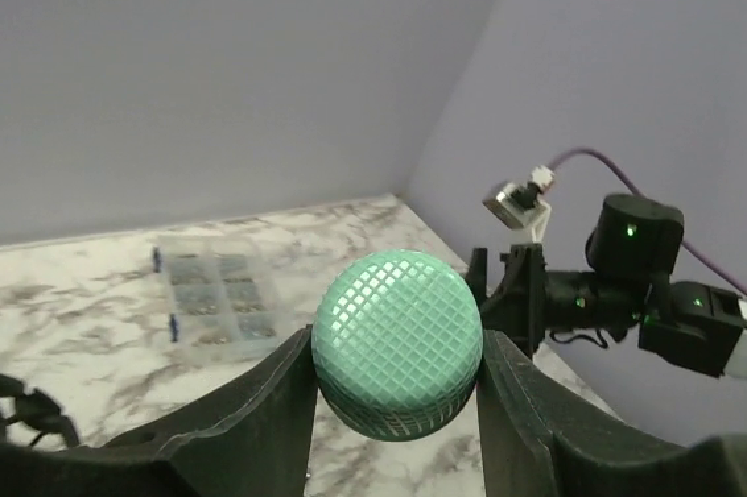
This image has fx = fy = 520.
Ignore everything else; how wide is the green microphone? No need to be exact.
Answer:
40 millimetres
